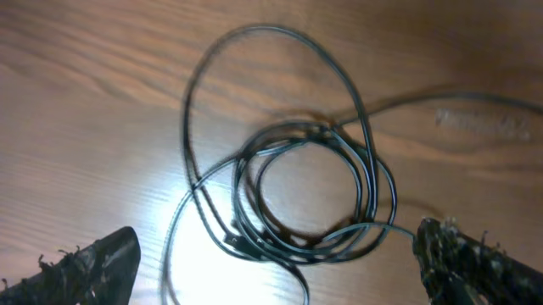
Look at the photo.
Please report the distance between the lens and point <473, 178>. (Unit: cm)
24.6
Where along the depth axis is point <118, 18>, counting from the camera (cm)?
24.2
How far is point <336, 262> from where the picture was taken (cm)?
26.4
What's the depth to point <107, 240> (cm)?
8.5
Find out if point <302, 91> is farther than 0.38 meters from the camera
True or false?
false
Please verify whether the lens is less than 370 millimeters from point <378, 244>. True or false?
true
